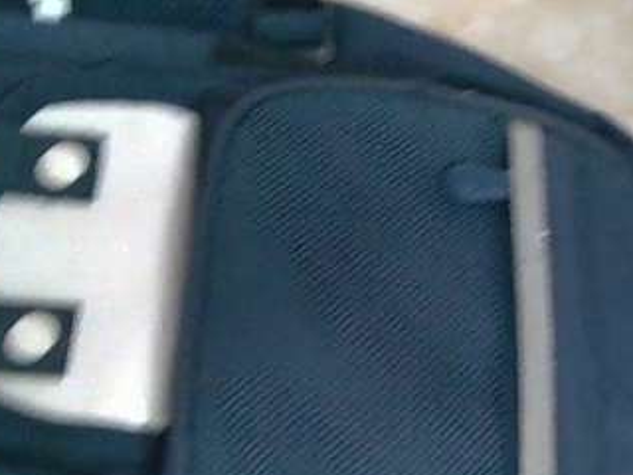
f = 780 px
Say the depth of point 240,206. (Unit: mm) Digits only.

257

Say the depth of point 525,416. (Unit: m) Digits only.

0.229

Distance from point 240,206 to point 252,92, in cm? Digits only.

4.4

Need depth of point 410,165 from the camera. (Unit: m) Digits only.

0.265

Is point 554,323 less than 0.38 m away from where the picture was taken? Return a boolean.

true

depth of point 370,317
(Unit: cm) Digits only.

24.6

